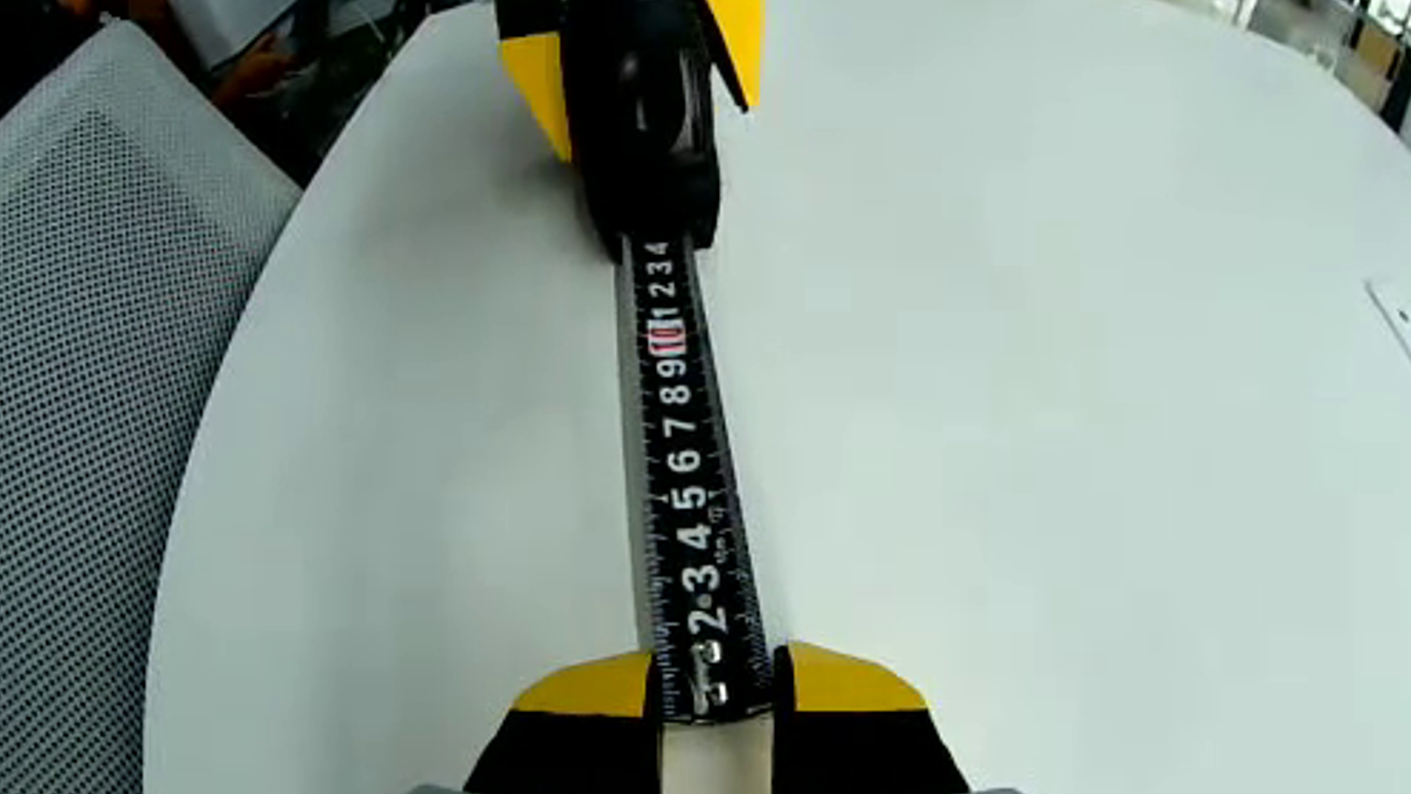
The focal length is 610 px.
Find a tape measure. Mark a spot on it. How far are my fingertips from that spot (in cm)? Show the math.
Where the fingertips would meet: at (739, 628), depth ≈ 12.5 cm
Tape measure: at (709, 652), depth ≈ 11.3 cm
Ahead = object depth − fingertip depth = 11.3 − 12.5 = -1.2 cm
Right of the fingertips ≈ -0.6 cm
Down from the fingertips ≈ 0.0 cm
Straight-line distance = √(ahead² + right² + down²) = √((-1.2)² + (-0.6)² + 0.0²) = 1.3 cm
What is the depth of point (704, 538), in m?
0.131
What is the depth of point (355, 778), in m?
0.105
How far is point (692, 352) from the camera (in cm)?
16.7
